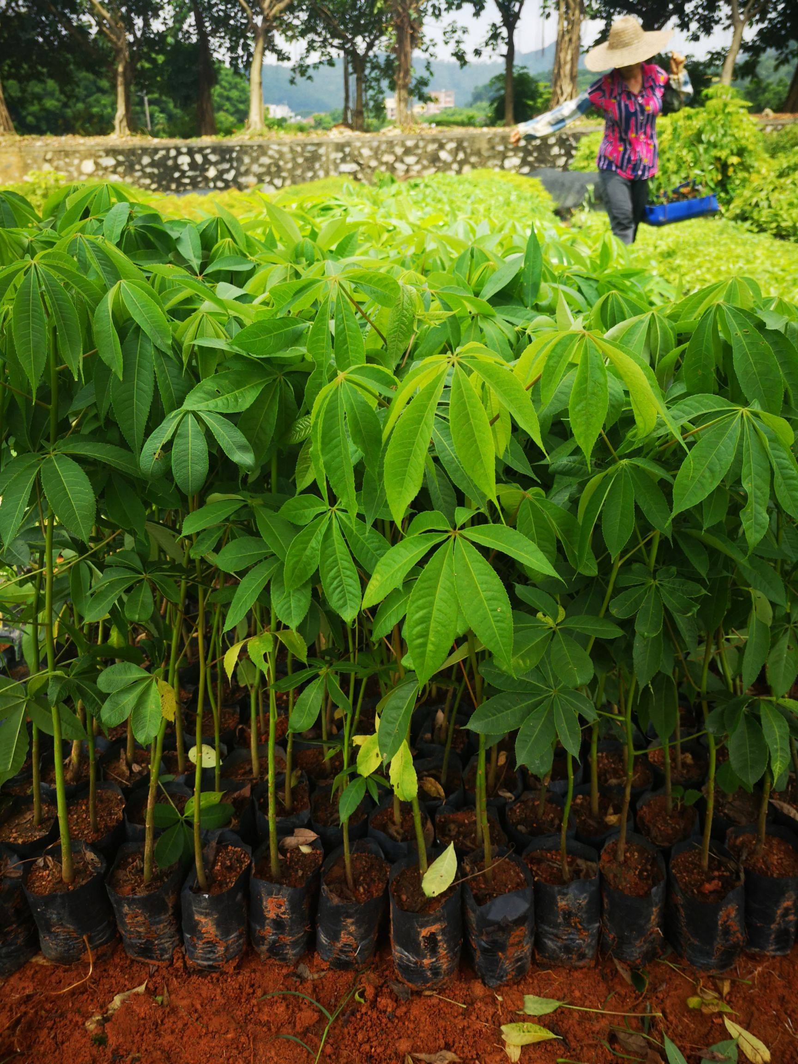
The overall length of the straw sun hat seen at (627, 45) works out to 410 mm.
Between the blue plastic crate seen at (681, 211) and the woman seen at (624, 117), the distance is 685 mm.
